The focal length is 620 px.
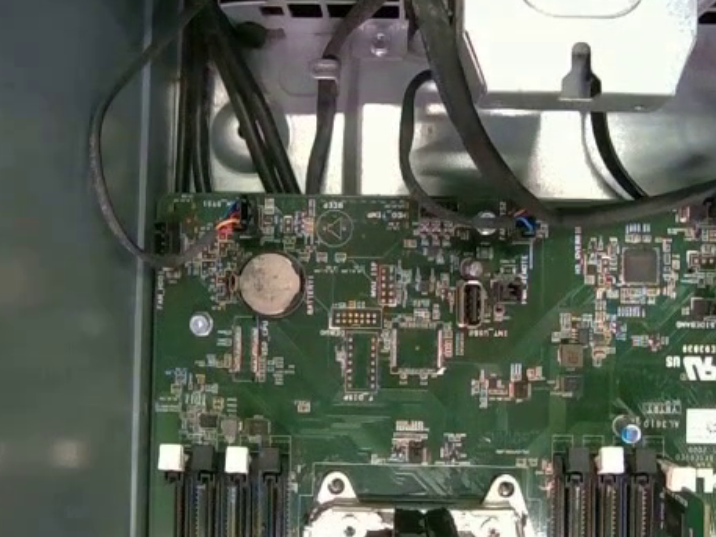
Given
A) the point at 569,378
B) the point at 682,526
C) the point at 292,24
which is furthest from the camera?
the point at 292,24

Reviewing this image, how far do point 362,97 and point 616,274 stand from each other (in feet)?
0.353

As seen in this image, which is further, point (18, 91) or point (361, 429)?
point (361, 429)

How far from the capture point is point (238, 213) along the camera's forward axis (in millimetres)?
193

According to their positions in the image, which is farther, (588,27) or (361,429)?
(361,429)

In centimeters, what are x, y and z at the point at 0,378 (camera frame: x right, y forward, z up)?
(-7.6, 13.5, -2.3)

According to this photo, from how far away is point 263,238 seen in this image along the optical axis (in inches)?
8.25

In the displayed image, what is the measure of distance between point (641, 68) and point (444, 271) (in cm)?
9.7

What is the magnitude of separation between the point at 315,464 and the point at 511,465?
0.213ft

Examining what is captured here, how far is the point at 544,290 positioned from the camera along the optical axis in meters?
0.203

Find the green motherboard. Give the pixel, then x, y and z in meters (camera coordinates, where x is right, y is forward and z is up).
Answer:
(406, 317), at (0.016, 0.206, -0.016)

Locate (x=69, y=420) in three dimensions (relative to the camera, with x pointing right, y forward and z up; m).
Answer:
(-0.075, 0.164, -0.040)

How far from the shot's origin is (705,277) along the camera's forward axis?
0.656 ft

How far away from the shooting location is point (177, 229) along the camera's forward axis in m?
0.210

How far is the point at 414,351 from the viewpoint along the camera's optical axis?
205 mm

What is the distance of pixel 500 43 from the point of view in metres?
0.125

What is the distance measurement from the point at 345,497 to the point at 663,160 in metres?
0.161

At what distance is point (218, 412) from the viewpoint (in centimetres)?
20.9
